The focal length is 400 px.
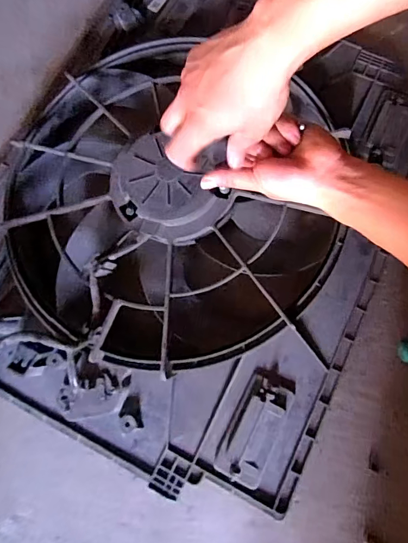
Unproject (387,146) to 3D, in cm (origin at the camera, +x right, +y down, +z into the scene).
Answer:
(27.2, -18.7, 52.5)

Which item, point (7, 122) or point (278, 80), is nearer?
point (278, 80)

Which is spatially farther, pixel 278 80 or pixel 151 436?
pixel 151 436

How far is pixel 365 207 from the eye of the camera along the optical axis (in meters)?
0.337

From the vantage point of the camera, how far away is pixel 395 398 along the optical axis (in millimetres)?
532

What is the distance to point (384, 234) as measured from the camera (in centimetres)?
32.9

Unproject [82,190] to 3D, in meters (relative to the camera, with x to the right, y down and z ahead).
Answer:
(-0.166, -0.129, 0.616)

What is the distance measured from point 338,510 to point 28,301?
475mm

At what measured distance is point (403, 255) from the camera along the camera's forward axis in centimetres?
32.1

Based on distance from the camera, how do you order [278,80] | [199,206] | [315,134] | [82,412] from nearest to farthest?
[278,80]
[315,134]
[199,206]
[82,412]

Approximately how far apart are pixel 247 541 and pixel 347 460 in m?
0.156

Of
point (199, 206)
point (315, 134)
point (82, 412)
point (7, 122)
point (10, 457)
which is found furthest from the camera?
point (7, 122)

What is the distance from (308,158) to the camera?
0.368 m

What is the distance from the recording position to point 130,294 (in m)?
0.630

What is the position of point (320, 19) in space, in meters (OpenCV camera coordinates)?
(0.082, -0.180, 0.243)

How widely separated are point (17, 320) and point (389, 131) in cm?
57.9

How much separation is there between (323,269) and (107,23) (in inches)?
20.84

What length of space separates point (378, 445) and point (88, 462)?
0.375 meters

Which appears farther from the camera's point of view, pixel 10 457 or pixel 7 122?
pixel 7 122

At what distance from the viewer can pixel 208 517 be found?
574 millimetres

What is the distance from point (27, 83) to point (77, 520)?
641mm

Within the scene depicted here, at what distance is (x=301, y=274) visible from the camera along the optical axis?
1.712 ft

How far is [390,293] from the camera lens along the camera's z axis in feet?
1.783
